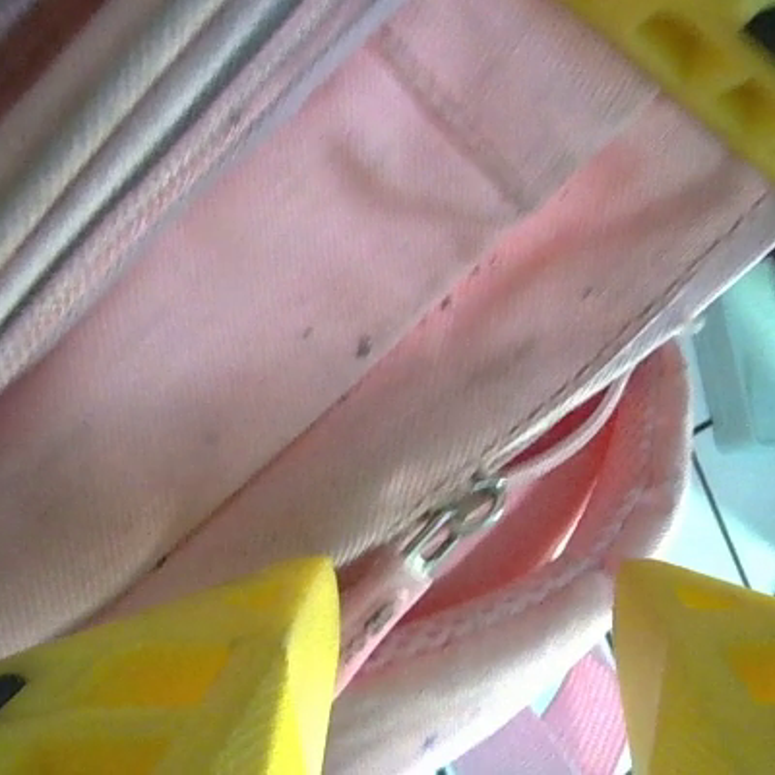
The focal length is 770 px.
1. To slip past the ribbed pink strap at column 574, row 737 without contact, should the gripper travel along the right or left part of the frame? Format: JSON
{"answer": "left"}
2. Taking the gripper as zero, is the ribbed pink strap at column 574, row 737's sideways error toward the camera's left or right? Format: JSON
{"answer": "right"}
